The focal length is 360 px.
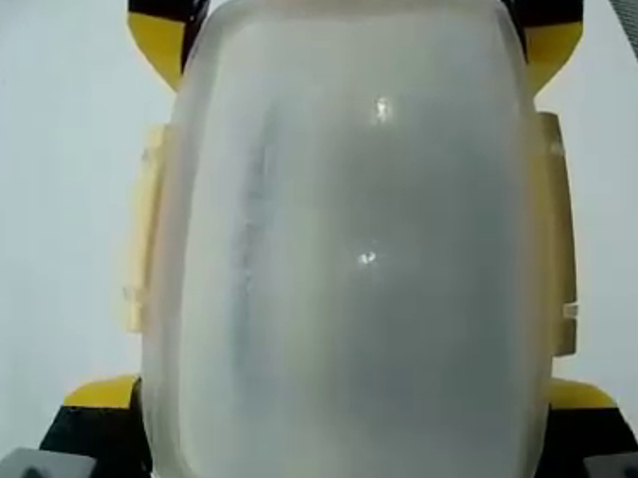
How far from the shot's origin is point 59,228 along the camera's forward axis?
199mm

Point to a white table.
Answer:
(23,177)

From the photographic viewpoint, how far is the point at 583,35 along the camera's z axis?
148 millimetres

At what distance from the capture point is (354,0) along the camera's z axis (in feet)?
0.36

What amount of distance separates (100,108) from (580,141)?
0.29 m

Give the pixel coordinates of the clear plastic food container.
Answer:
(354,262)

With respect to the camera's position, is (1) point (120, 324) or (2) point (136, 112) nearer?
(1) point (120, 324)

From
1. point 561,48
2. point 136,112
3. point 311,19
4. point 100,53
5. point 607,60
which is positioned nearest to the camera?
point 561,48

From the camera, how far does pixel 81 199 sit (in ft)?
0.65

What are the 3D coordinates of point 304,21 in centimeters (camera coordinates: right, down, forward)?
(-0.7, -8.0, 11.7)

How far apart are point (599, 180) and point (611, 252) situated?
36 mm

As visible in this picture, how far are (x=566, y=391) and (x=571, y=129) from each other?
13.1 cm

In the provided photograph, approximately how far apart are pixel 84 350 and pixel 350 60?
21.1cm

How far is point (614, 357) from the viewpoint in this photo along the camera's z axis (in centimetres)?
12.1

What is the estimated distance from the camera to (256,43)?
0.12 metres

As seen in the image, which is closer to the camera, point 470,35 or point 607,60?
point 470,35

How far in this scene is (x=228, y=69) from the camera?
120 millimetres

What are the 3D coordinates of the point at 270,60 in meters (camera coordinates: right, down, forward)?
(-0.019, -0.064, 0.120)

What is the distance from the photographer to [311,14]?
11.6 cm
